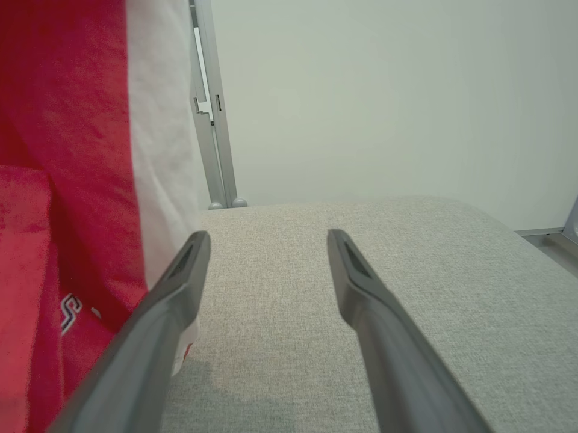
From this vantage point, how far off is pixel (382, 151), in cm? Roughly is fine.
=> 71 cm
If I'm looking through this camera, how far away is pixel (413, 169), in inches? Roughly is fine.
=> 29 in
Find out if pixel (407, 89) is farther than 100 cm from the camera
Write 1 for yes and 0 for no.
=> 0
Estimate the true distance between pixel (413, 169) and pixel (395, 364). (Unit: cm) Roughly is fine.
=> 74 cm
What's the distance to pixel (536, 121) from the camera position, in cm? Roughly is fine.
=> 69 cm
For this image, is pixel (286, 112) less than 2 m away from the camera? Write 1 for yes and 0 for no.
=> 1
